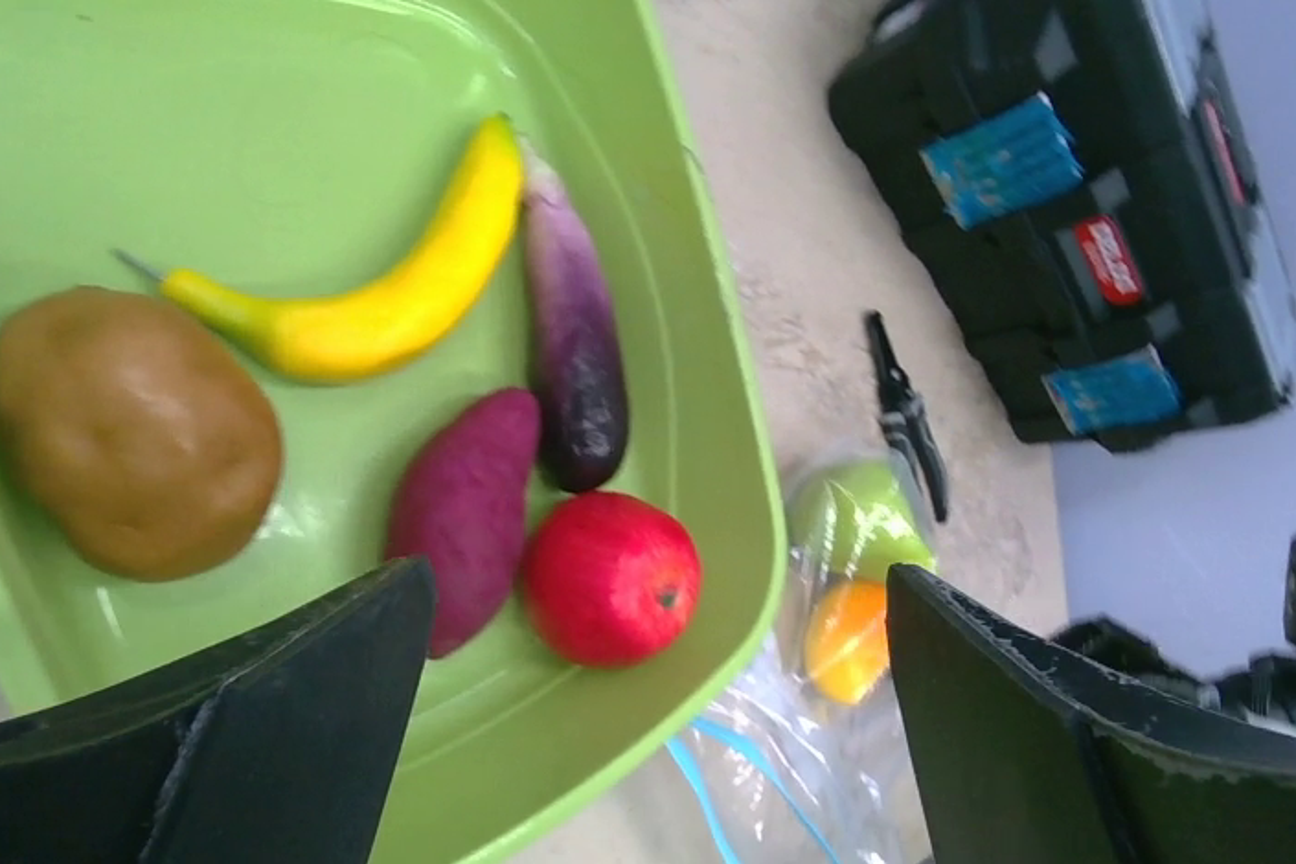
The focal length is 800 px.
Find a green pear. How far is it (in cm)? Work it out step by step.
Pixel: (855, 506)
Opposite edges: (842, 463), (871, 579)
Size in the image = √((871 − 842)² + (579 − 463)²) = 120 px
Physical size ≈ 7.5 cm
Distance from the camera = focal length × physical size / size in the image = 800 × 7.5 / 120 = 50.0 cm
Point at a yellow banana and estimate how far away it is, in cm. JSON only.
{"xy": [337, 339], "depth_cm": 29.4}
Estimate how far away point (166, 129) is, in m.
0.285
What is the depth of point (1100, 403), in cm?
64.1
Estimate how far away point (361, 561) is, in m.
0.318
